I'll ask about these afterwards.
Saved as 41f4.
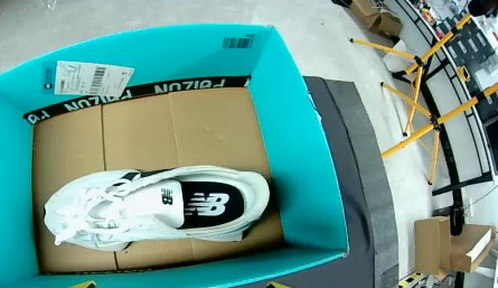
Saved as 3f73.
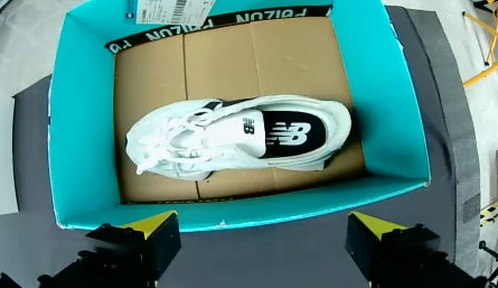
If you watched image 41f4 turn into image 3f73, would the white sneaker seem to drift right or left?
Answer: right
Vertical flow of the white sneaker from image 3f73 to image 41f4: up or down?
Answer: down
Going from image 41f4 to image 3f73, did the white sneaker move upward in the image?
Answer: yes
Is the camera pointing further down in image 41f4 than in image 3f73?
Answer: no
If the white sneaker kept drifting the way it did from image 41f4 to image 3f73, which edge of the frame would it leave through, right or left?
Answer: right
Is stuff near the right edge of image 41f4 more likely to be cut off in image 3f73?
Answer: yes
